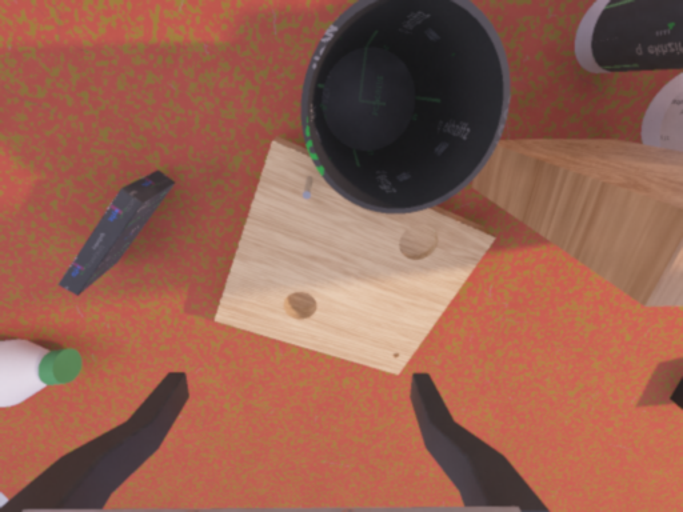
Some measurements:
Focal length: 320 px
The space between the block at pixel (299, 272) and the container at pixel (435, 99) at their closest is 1 cm.
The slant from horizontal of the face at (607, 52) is 90 degrees.
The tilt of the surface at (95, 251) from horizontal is 0 degrees.
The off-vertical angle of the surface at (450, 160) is 0 degrees.
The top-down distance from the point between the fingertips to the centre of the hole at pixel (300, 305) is 6 cm.
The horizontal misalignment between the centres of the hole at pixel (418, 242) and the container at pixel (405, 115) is 11 cm.
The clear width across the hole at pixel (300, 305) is 3 cm.
